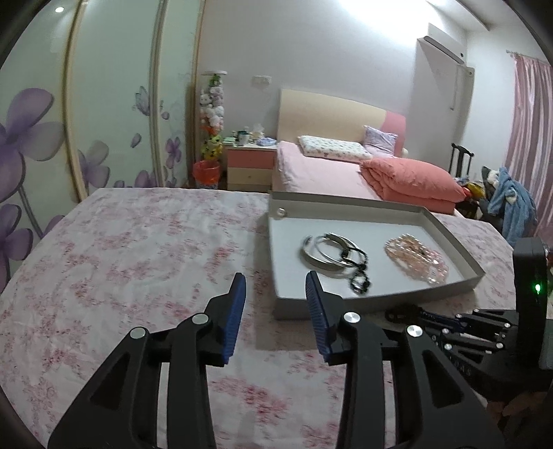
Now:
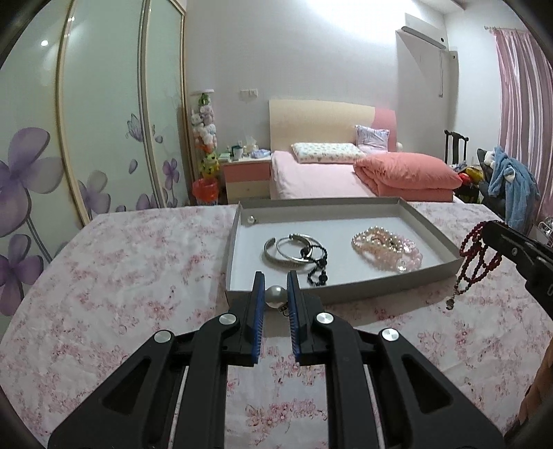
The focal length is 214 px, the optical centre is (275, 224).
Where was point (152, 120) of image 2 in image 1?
[161, 95]
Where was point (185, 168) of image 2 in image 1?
[187, 148]
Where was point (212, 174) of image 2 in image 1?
[215, 157]
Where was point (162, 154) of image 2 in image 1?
[166, 131]
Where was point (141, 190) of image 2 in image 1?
[142, 166]
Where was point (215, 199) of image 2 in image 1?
[215, 182]
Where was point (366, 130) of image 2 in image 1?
[374, 131]
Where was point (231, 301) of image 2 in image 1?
[279, 308]
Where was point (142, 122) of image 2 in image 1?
[150, 96]
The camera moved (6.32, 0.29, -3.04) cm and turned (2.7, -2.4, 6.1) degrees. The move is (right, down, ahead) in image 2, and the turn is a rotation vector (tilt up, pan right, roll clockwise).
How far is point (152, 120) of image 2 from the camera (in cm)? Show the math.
Match in image 1: (161, 95)
Lens distortion: too large to triangulate
Depth by eye ≈ 125.9 cm
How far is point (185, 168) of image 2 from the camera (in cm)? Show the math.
Match in image 1: (187, 148)
Lens distortion: too large to triangulate
Depth by eye ≈ 200.1 cm
